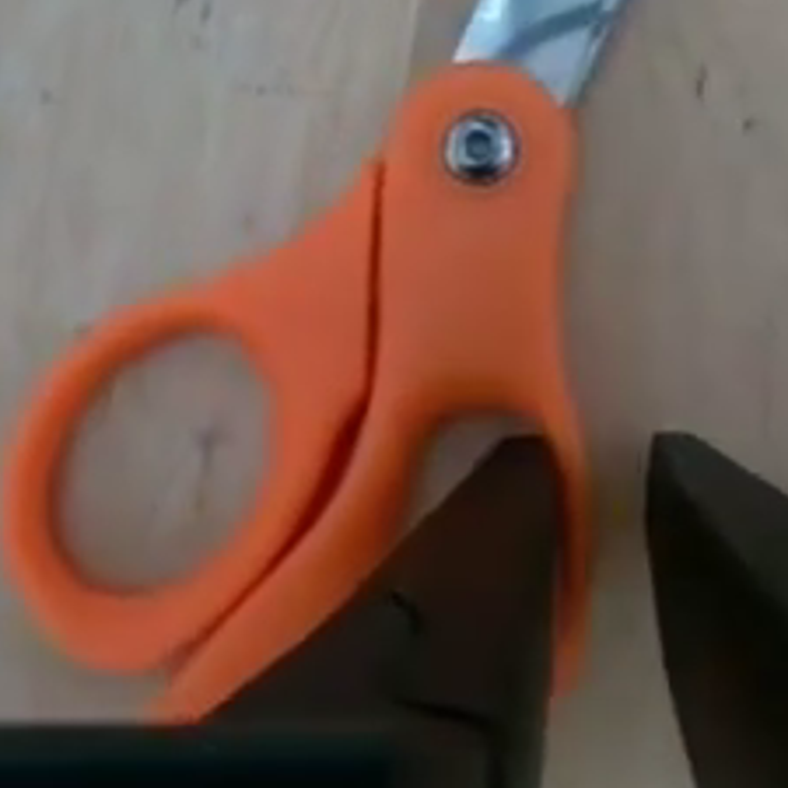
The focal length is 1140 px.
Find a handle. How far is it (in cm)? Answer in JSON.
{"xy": [281, 302], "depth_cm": 10.3}
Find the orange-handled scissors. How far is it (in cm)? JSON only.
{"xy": [390, 316], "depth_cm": 10.2}
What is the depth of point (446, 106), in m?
0.103
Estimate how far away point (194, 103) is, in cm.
10.8
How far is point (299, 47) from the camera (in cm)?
10.8
